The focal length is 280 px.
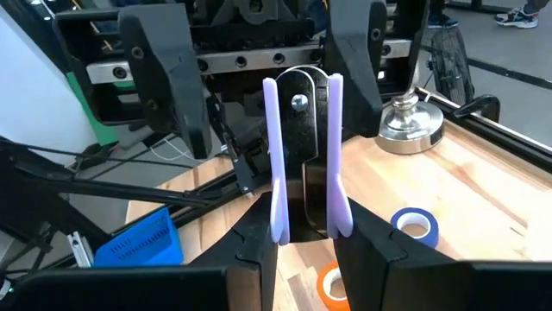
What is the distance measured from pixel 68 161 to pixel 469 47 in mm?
4053

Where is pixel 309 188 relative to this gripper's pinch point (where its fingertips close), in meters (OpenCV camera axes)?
(-0.001, -0.007, -0.012)

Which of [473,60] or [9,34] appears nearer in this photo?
[473,60]

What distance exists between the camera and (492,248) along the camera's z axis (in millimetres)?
355

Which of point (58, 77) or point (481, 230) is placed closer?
point (481, 230)

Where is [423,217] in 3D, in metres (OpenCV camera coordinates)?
(0.202, 0.086, 0.393)

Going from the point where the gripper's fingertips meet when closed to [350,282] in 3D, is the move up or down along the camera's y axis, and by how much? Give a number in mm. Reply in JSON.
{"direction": "down", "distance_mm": 18}

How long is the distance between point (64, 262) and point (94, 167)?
298.1 centimetres

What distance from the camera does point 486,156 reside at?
0.46m

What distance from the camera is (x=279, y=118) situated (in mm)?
93

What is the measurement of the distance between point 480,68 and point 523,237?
218.6 cm

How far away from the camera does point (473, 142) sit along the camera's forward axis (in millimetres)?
489

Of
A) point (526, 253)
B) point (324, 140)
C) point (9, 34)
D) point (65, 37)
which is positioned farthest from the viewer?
point (9, 34)

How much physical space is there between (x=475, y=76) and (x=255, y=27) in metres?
2.38

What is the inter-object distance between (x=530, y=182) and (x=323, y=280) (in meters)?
0.33

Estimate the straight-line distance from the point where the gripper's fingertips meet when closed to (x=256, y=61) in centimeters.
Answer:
8.6

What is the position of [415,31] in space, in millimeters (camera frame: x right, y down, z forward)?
(75, -70, 156)

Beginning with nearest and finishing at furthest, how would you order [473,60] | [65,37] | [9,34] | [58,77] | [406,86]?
[65,37], [406,86], [473,60], [9,34], [58,77]

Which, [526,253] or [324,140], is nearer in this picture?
[324,140]

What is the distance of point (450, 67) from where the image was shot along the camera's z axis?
1469mm

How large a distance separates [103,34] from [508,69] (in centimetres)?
249.7

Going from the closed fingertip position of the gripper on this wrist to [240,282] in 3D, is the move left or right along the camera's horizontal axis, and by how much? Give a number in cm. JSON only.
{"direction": "left", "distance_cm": 1.7}

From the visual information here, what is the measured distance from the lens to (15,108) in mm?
2590

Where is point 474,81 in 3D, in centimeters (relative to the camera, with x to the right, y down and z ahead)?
(136.6, -53.0, 195.4)

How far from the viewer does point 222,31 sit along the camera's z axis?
15.0 cm

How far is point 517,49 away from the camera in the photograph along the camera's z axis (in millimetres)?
2051

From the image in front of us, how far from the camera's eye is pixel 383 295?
62 millimetres
